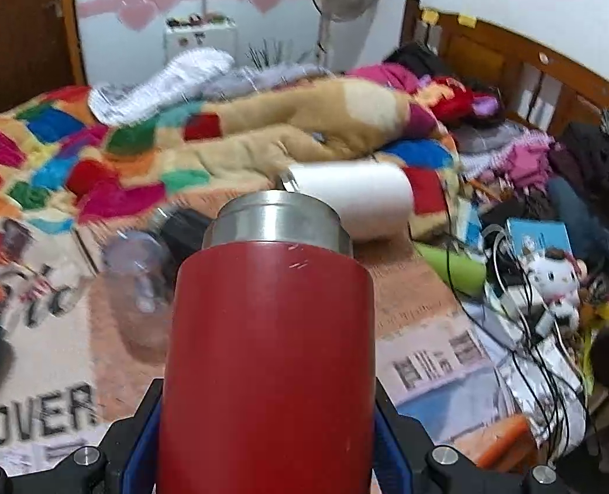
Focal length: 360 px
**For this image, determine the depth of the spot at pixel <414, 84>. Reply in plain English.**
Looks like 1219 millimeters.

**Work out how far the spot at pixel <161, 97> is from the camera's viewpoint. Reply in plain English.**
Maybe 819 millimeters.

**Compute the norm of the vector from the spot at pixel <42, 144> to the spot at pixel <244, 375>. Reply in plain English.**
I'd say 945 millimeters.

**Give me the range from the camera to the spot at pixel <465, 68>. Reply in plain English.**
Roughly 1246 millimeters.

**Please report the distance between the lens and the spot at pixel <42, 144>. Reply in plain English.**
Roughly 706 millimeters from the viewpoint.

**For the log: distance between the spot at pixel <414, 84> and the spot at pixel <161, 97>? Reply in plain English.**
Close to 899 millimeters.

**Estimate the distance between the camera and the spot at pixel <423, 199>. Reply in plain English.**
It's 670 millimeters away.

